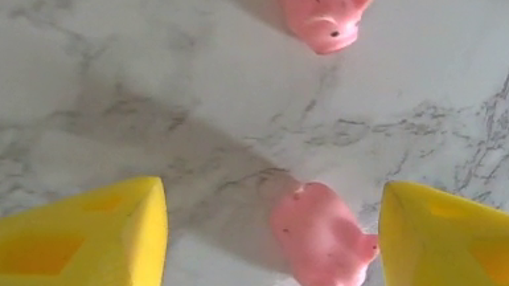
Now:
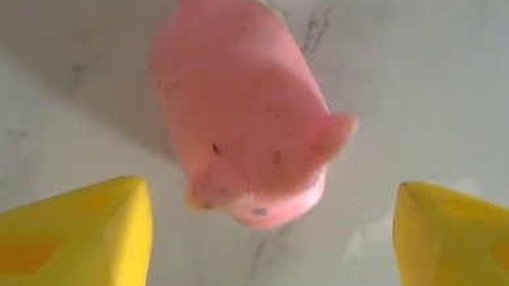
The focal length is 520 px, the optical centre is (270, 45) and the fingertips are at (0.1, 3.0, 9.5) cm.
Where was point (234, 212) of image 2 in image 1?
[320, 39]
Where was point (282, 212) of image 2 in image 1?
[343, 36]
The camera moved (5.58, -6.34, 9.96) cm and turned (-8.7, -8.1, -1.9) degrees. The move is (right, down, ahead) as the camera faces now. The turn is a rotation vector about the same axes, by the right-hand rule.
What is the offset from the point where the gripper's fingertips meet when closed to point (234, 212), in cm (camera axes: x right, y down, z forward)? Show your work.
Same point in image 1: (320, 39)
Lens distortion: small
With the camera's turn undone = (320, 39) rotated by (8.7, 8.1, 1.9) degrees = (399, -39)
Parallax in y = -39 - 212 = -251 px
Pixels from centre = -39 - 45 = -84 px
Depth = (focal length × move down - pixels from centre × move ahead) / parallax = (520 × (-6.34) - (-84) × 9.96) / (-251) = (-3296.8 - (-836.64)) / (-251) = -2460.16 / (-251) = 9.8 cm
Right of the camera = (x - centre x) × depth / focal length = (234 - 270) × 9.8 / 520 = -0.7 cm
Down from the camera = (y - centre y) × depth / focal length = (212 - 45) × 9.8 / 520 = 3.1 cm
Offset = (right, down, depth) - fingertips = (-0.7, 3.1, 9.8) - (0.1, 3.0, 9.5) = (-0.8, 0.1, 0.3) cm
Would the fingertips close on that exact spot? yes
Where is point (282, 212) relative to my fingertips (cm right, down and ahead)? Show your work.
Same point in image 1: (343, 36)
Lens distortion: small
With the camera's turn undone = (343, 36) rotated by (8.7, 8.1, 1.9) degrees = (423, -42)
Parallax in y = -42 - 212 = -254 px
Pixels from centre = -42 - 45 = -87 px
Depth = (focal length × move down - pixels from centre × move ahead) / parallax = (520 × (-6.34) - (-87) × 9.96) / (-254) = (-3296.8 - (-866.52)) / (-254) = -2430.28 / (-254) = 9.6 cm
Right of the camera = (x - centre x) × depth / focal length = (282 - 270) × 9.6 / 520 = 0.2 cm
Down from the camera = (y - centre y) × depth / focal length = (212 - 45) × 9.6 / 520 = 3.1 cm
Offset = (right, down, depth) - fingertips = (0.2, 3.1, 9.6) - (0.1, 3.0, 9.5) = (0.1, 0.1, 0.1) cm
Would the fingertips close on that exact spot? yes
